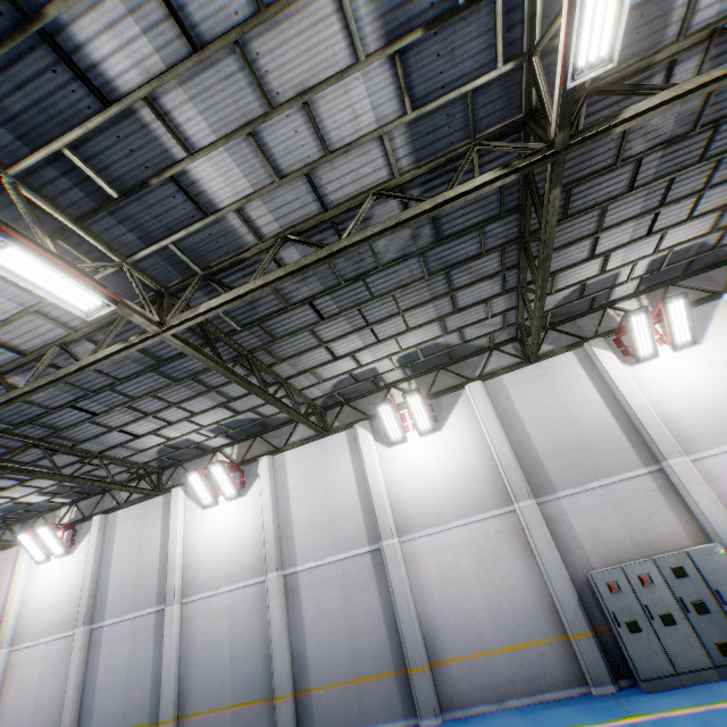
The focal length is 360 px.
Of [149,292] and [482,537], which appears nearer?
[149,292]

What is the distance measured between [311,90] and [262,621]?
1364cm

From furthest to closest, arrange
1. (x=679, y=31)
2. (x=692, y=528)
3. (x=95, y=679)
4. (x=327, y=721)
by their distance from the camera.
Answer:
(x=95, y=679) → (x=327, y=721) → (x=692, y=528) → (x=679, y=31)

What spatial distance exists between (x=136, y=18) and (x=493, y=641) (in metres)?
13.5

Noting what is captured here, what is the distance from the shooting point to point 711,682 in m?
7.31

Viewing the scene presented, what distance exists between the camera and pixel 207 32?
14.7ft

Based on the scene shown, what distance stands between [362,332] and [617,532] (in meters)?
8.45

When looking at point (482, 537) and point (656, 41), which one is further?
point (482, 537)

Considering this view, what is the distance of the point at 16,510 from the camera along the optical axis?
1586 centimetres

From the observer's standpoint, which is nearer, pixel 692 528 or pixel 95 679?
pixel 692 528

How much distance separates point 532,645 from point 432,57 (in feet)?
40.5

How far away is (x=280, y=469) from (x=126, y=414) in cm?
532

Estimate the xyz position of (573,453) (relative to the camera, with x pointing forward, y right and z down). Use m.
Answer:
(10.45, 6.02, 2.60)

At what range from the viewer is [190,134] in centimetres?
536

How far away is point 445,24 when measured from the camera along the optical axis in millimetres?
4934

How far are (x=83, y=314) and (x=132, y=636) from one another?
12.7 meters

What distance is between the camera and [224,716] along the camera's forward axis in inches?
416

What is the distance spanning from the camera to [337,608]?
35.3 feet

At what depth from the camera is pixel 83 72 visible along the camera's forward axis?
4.54m

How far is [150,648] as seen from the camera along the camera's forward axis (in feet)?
39.9

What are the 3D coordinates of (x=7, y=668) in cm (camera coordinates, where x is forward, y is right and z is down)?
(1367, -1339, 1147)

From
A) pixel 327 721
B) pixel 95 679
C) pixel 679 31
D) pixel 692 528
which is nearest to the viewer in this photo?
pixel 679 31

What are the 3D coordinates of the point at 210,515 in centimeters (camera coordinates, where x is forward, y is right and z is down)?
(1359, -571, 567)
